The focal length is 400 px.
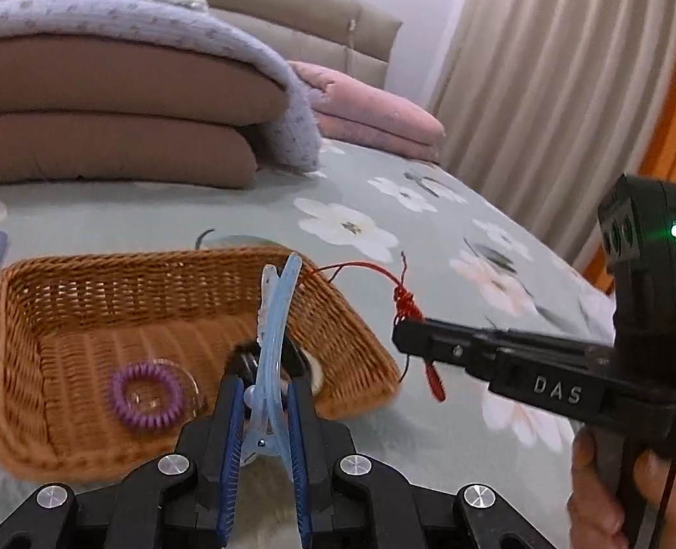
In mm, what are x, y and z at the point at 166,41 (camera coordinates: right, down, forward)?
(-237, -351, 477)

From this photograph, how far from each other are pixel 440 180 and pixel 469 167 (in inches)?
32.87

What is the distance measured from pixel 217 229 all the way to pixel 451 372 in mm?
353

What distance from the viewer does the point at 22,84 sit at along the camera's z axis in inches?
14.15

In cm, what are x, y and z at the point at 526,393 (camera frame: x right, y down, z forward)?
(7.3, 4.4, 13.6)

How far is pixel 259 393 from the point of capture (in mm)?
123

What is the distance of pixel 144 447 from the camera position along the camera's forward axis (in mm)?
178

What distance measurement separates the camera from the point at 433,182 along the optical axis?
134.5 cm

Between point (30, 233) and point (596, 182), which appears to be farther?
point (596, 182)

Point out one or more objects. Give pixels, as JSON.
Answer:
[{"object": "pale blue hair clip", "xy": [273, 332]}]

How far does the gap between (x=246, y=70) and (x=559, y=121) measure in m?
1.682

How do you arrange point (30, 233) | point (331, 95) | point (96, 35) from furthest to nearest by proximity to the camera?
point (331, 95), point (96, 35), point (30, 233)

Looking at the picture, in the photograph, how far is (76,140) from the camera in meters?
0.448

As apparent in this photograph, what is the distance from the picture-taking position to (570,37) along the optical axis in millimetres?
1492

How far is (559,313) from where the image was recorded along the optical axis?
772 mm

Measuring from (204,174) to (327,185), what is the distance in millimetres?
320

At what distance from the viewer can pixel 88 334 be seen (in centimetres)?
27.7

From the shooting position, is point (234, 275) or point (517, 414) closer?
point (234, 275)
